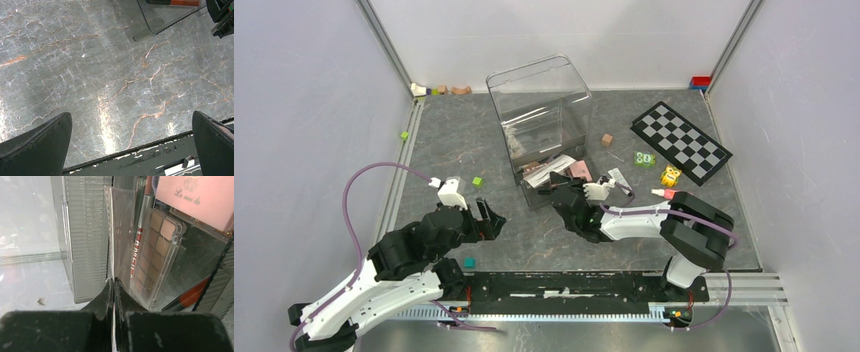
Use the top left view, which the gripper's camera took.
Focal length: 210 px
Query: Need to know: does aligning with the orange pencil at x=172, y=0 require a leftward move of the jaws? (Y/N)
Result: N
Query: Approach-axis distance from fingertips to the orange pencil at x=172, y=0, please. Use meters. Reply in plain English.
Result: That'd be 0.225 meters.
